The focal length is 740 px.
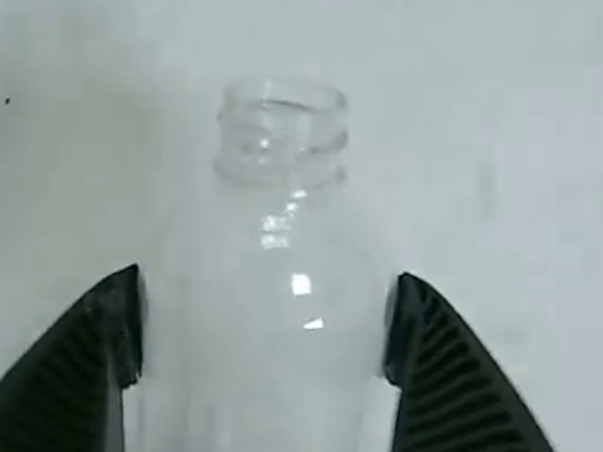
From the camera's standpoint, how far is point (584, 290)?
199 millimetres

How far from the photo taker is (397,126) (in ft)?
0.59

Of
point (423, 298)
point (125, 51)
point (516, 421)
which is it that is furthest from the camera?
point (125, 51)

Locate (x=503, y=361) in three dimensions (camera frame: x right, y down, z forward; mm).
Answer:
(54, 36, 199)

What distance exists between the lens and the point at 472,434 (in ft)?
0.33

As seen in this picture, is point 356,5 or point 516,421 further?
point 356,5

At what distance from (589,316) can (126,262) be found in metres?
0.12

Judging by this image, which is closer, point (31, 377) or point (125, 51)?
point (31, 377)

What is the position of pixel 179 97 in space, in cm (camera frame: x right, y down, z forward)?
(-2.8, -3.0, 17.0)

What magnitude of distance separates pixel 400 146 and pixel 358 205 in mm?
18

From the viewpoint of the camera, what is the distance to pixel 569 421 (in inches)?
8.13

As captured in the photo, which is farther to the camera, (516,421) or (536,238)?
(536,238)

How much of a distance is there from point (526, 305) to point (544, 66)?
0.06 m

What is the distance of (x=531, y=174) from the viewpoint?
0.19 meters

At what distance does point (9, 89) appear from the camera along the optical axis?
0.16m

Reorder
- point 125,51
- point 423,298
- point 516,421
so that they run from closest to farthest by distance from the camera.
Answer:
point 516,421 < point 423,298 < point 125,51

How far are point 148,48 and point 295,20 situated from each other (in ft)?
0.11

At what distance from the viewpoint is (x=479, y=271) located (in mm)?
192

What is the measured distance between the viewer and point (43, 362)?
0.10 metres

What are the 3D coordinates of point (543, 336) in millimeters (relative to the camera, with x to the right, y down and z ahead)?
(64, 30, 200)

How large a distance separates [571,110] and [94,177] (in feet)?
0.39

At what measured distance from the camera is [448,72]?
17.9cm

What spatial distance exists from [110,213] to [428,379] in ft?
0.31
